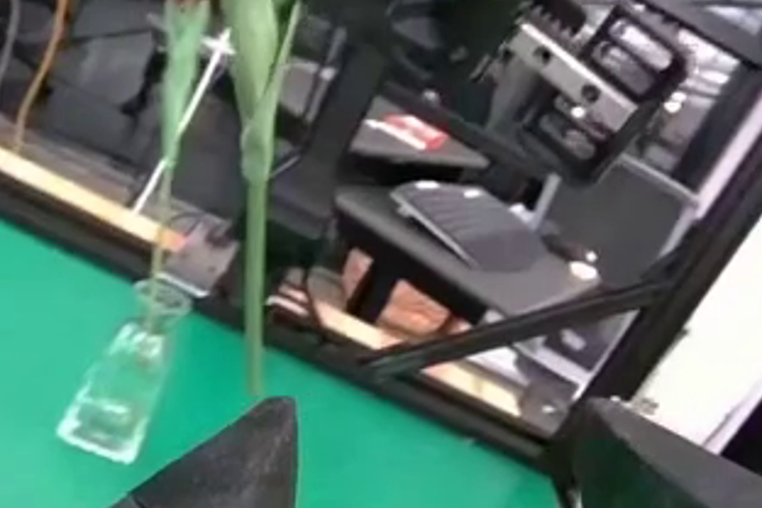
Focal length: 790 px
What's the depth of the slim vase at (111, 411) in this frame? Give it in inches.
19.9

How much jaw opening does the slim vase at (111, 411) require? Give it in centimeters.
4.1

